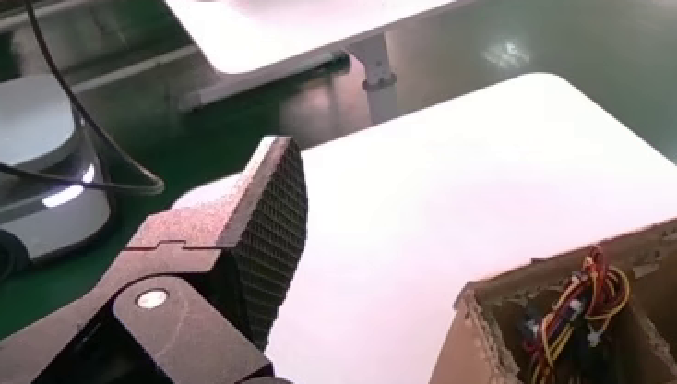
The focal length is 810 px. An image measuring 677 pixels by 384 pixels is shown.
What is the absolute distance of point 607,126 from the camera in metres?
0.998

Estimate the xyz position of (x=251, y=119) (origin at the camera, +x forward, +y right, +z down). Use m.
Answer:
(2.178, -0.213, -0.193)

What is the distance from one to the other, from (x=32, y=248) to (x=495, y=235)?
123.6 cm

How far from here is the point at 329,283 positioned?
866 mm

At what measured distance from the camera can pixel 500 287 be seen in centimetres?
46.3

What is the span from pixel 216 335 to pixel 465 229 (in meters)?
0.808

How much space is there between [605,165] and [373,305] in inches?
13.23

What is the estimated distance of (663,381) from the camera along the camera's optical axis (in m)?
0.418

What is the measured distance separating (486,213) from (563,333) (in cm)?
47.1

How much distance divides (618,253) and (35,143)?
148.3 cm

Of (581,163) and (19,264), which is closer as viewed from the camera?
(581,163)

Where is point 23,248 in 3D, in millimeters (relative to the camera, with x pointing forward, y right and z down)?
(1794, -616, 107)

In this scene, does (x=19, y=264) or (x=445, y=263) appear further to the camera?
(x=19, y=264)

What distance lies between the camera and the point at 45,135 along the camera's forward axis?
1754 mm

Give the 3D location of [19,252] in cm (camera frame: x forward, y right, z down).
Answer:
(179.4, -62.2, 11.4)

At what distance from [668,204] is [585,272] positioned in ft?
1.568

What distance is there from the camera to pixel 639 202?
876 millimetres

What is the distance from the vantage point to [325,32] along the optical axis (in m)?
1.234

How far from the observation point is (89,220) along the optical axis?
188.1cm

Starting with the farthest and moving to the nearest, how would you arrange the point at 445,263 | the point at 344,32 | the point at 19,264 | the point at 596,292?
the point at 19,264, the point at 344,32, the point at 445,263, the point at 596,292

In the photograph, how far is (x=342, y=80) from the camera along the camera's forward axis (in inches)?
89.72

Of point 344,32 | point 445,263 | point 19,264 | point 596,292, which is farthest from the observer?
point 19,264
